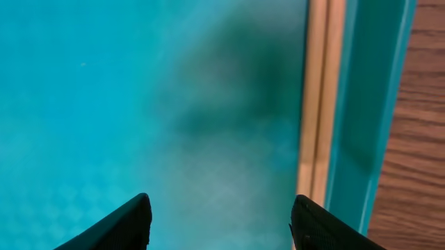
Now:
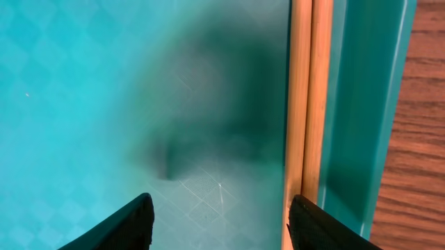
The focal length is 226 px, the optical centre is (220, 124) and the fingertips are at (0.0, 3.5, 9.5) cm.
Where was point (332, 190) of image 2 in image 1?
[343, 152]
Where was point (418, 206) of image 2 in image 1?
[424, 172]
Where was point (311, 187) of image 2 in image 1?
[323, 152]
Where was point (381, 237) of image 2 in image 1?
[388, 200]
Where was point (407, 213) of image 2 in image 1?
[414, 178]
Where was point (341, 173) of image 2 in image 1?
[351, 141]
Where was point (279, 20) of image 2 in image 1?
out of view
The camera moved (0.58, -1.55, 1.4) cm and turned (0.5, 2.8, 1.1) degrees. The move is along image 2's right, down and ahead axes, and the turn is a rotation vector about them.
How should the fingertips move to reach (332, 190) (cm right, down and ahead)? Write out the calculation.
In image 1: (343, 152)
Lens distortion: small
Without the rotation = (343, 152) rotated by (-0.5, -2.8, -1.1) degrees = (330, 151)
Shift in y = 151 - 190 = -39 px
Pixels from centre = 151 - 124 = 27 px
Depth = (focal length × move down - pixels from centre × move ahead) / shift = (226 × (-1.55) - 27 × 1.4) / (-39) = (-350.3 - 37.8) / (-39) = -388.1 / (-39) = 10.0 cm
Right of the camera = (x - centre x) × depth / focal length = (332 - 220) × 10.0 / 226 = 5.0 cm
Down from the camera = (y - centre y) × depth / focal length = (190 - 124) × 10.0 / 226 = 2.9 cm
From the fingertips = (right, down, depth) - fingertips = (5.0, 2.9, 10.0) - (0.0, 3.5, 9.5) = (5.0, -0.6, 0.5) cm
Would closing now pinch that exact spot? maybe
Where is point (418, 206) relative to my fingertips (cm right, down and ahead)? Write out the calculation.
In image 1: (424, 172)
Lens distortion: small
Without the rotation = (424, 172) rotated by (-0.5, -2.8, -1.1) degrees = (406, 168)
Shift in y = 168 - 206 = -38 px
Pixels from centre = 168 - 124 = 44 px
Depth = (focal length × move down - pixels from centre × move ahead) / shift = (226 × (-1.55) - 44 × 1.4) / (-38) = (-350.3 - 61.6) / (-38) = -411.9 / (-38) = 10.8 cm
Right of the camera ≈ 9.6 cm
Down from the camera ≈ 4.0 cm
From the fingertips = (right, down, depth) - fingertips = (9.6, 4.0, 10.8) - (0.0, 3.5, 9.5) = (9.6, 0.5, 1.3) cm
Would closing now pinch that exact spot? no
